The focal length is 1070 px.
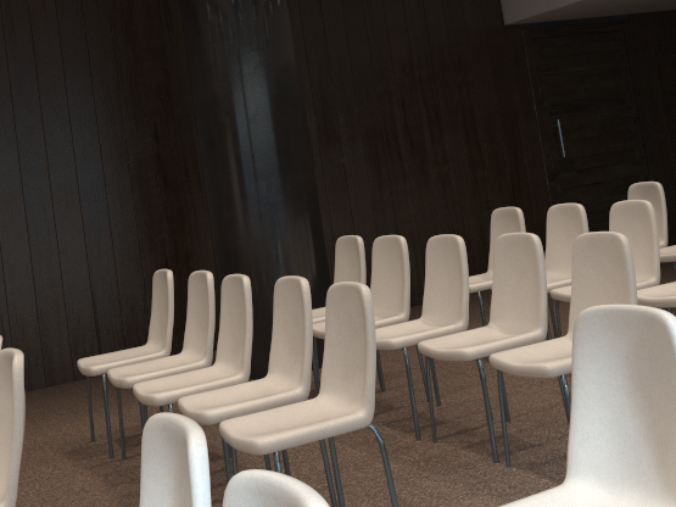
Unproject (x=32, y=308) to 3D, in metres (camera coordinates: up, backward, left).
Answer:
(-0.41, -8.36, 2.34)

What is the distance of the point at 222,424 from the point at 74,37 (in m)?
5.29

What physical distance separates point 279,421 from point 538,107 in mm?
7038

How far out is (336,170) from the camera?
9.46 meters

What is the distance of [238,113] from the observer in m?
7.26

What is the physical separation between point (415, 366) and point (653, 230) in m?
1.87

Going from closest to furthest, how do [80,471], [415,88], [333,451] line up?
[333,451] → [80,471] → [415,88]

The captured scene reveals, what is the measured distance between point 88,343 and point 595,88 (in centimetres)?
557

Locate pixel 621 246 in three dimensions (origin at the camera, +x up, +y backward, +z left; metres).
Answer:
(0.03, -4.37, -1.14)

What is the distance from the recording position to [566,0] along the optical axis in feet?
30.6

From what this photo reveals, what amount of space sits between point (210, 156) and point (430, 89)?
3.13 metres

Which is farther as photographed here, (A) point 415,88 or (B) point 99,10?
(A) point 415,88

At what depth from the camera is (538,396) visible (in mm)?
5759

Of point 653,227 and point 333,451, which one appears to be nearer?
point 333,451

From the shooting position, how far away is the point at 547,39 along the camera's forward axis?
34.4ft

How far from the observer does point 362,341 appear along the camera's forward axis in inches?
158

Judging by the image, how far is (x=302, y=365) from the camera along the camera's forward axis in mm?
4488

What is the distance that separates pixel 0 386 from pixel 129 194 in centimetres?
511

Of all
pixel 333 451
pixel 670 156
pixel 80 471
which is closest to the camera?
pixel 333 451

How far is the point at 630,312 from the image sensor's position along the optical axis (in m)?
2.59

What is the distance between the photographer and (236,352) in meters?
5.15

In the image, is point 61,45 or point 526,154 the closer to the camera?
point 61,45

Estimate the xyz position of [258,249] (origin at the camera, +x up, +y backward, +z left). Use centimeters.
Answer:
(4, -734, 54)
